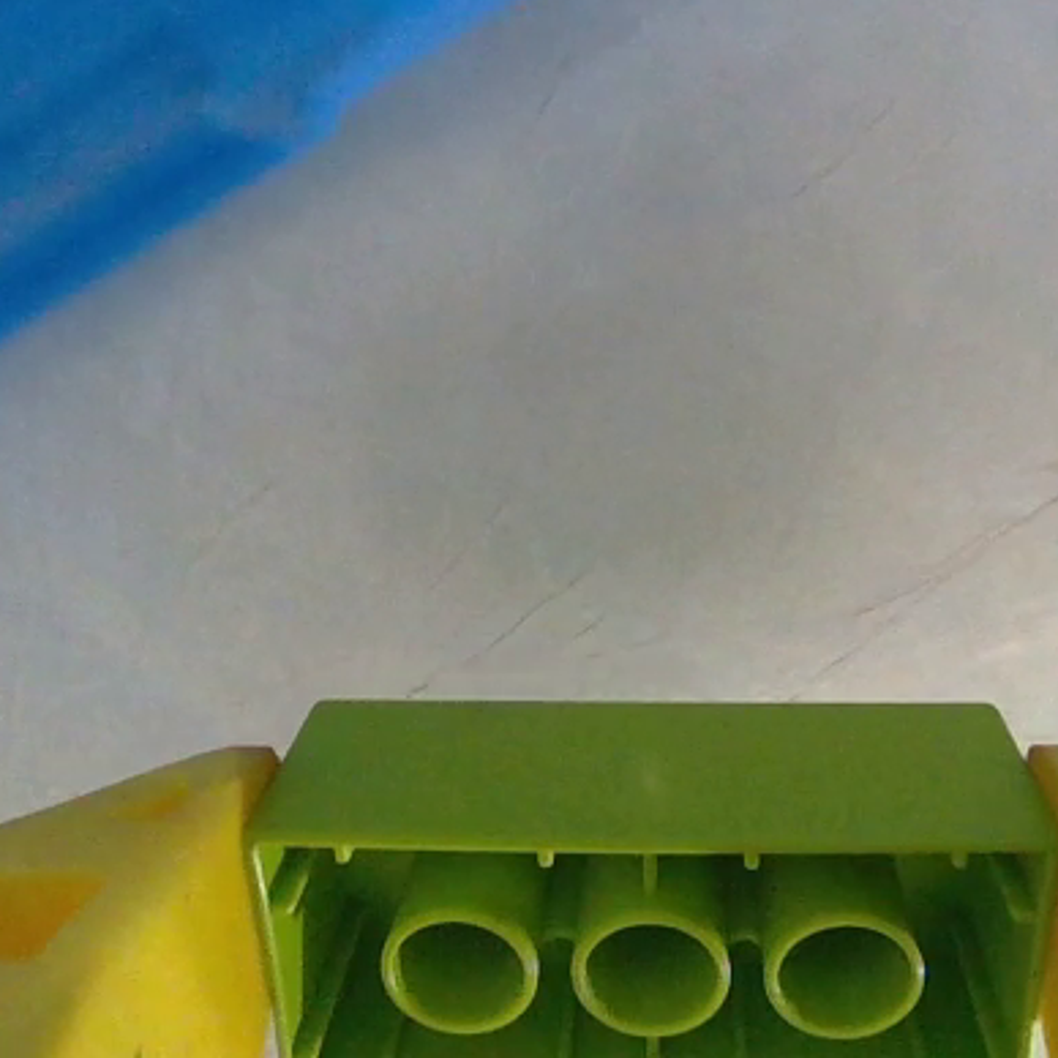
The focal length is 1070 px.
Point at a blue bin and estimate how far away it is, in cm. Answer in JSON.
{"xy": [115, 23], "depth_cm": 7.6}
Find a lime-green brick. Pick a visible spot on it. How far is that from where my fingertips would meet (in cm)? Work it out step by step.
Where the fingertips would meet: pixel (650, 812), depth ~ 9.3 cm
Lime-green brick: pixel (653, 797), depth ~ 8.5 cm
Ahead = object depth - fingertip depth = 8.5 - 9.3 = -0.8 cm
Right of the fingertips ~ 0.0 cm
Down from the fingertips ~ -0.4 cm
Straight-line distance = sqrt(ahead**2 + right**2 + down**2) = sqrt((-0.8)**2 + 0.0**2 + (-0.4)**2) = 0.9 cm
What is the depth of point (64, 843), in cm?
7.3
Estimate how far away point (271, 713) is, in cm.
14.9
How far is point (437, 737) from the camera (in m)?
0.092
